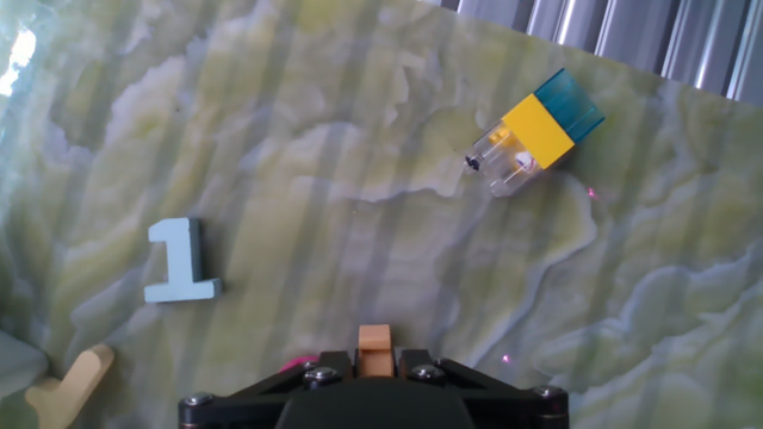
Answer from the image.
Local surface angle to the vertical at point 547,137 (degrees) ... 86°
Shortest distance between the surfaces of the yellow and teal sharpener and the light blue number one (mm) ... 133 mm
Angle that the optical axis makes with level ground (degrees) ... 87°
